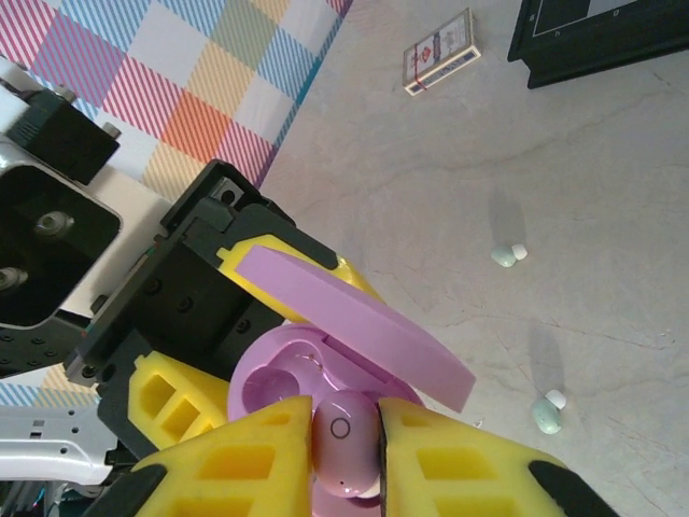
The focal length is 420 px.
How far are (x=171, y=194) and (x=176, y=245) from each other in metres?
0.592

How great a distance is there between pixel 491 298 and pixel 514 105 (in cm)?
18.4

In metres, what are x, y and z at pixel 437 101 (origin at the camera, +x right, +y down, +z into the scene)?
(0.108, -0.174, 0.463)

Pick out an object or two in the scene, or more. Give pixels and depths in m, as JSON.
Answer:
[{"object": "small box", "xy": [439, 53], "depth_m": 0.459}, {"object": "chessboard", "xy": [603, 32], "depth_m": 0.305}]

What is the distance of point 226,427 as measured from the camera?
76mm

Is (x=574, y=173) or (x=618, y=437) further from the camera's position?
(x=574, y=173)

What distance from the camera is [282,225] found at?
0.442 feet

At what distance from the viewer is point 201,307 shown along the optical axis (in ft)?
0.527

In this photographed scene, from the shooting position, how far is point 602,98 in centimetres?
32.6

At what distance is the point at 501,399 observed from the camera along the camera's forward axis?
30.4 centimetres

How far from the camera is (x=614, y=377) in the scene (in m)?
0.259

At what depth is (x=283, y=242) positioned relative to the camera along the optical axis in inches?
5.20

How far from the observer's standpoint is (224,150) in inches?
28.16

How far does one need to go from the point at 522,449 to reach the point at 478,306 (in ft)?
0.947

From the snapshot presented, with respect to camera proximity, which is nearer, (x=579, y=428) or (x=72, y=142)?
(x=72, y=142)

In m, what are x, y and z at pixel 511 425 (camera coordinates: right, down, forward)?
(0.120, 0.116, 0.293)

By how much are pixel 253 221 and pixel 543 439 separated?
9.80 inches

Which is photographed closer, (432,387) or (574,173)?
(432,387)
